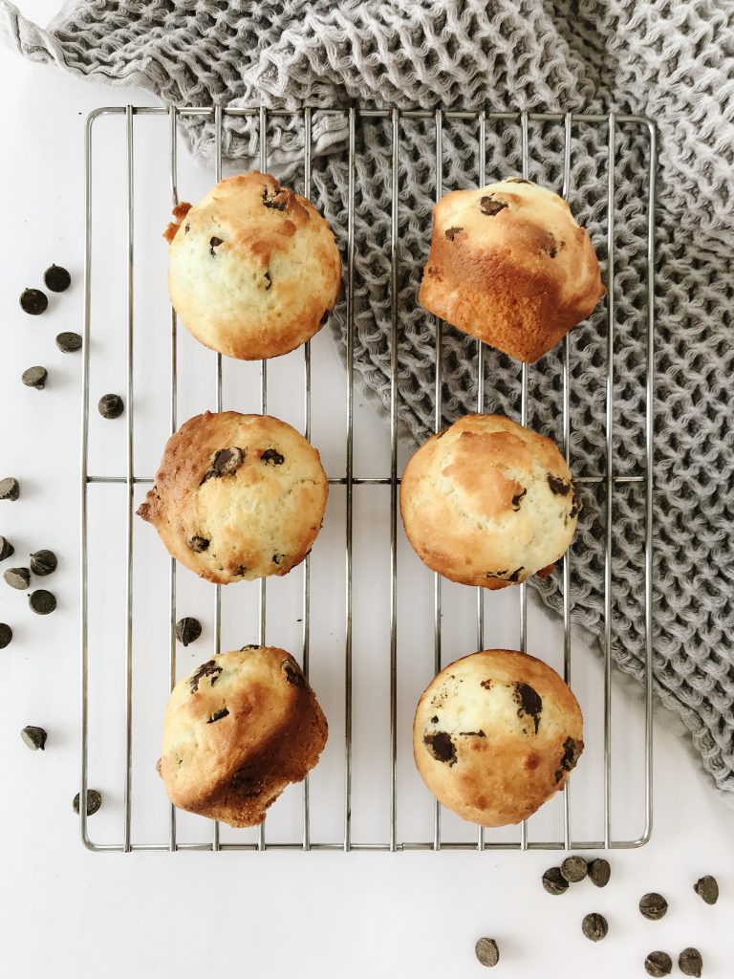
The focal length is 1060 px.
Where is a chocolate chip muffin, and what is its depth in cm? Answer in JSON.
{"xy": [238, 495], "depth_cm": 37.7}
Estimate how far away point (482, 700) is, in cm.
37.9
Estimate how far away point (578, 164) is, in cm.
42.8
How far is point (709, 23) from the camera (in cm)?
41.4
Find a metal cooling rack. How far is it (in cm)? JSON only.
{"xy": [385, 482], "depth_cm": 42.7}
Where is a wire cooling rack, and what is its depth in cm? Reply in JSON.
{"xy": [344, 512], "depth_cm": 44.3}
